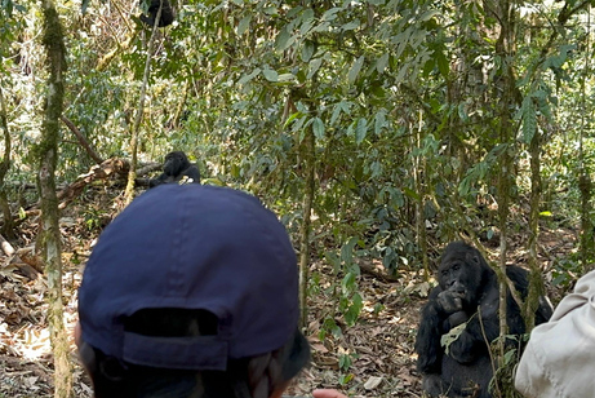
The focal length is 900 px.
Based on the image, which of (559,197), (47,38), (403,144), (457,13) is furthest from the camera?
(559,197)

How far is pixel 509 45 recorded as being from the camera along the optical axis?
4.48 m

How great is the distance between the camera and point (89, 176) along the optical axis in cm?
881

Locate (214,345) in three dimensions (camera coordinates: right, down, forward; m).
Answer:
(-0.11, 0.19, 1.13)

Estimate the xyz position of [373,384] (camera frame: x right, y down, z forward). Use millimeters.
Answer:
(532, 1294, 6226)

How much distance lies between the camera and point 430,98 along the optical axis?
567cm

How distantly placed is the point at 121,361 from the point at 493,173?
3.81m

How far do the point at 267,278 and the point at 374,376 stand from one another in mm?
5469

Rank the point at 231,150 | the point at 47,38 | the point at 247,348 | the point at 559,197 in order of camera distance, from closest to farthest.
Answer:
the point at 247,348
the point at 47,38
the point at 231,150
the point at 559,197

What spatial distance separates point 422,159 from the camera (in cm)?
632

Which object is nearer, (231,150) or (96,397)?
(96,397)

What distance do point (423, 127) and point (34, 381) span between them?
309cm

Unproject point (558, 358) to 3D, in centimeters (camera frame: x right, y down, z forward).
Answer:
(53, 33, 184)

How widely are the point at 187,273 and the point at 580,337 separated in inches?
38.9

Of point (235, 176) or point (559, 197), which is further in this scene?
point (559, 197)

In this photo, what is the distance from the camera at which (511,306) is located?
6.59 meters

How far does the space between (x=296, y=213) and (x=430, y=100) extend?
1.15m

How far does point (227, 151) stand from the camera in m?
7.05

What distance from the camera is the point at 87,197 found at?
32.0 ft

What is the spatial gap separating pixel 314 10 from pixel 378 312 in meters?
2.77

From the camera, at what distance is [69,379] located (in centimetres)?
354

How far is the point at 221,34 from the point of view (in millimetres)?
6993

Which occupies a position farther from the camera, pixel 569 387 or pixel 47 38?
pixel 47 38
